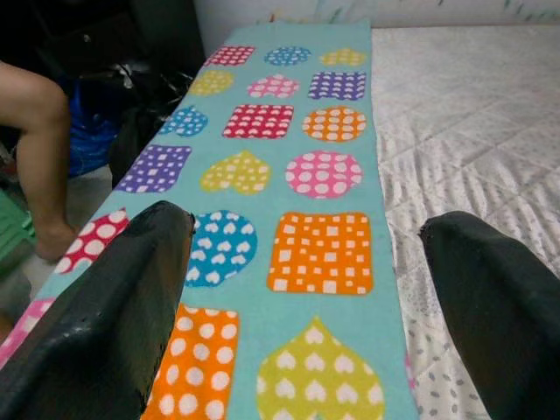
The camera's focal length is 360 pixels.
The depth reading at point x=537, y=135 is 65cm.
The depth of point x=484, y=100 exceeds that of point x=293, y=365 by 38cm.
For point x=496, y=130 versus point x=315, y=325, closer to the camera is point x=315, y=325.
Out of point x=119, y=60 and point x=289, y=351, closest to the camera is point x=289, y=351.
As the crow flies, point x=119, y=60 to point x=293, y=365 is 96cm.
